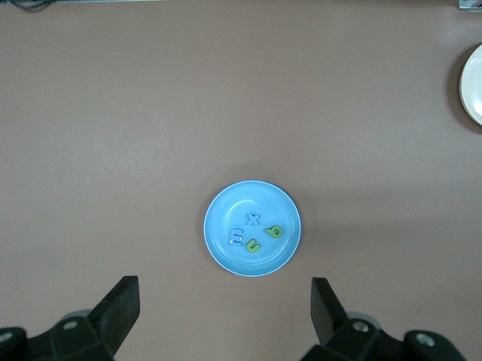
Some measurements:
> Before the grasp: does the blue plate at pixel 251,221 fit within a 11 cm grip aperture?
nope
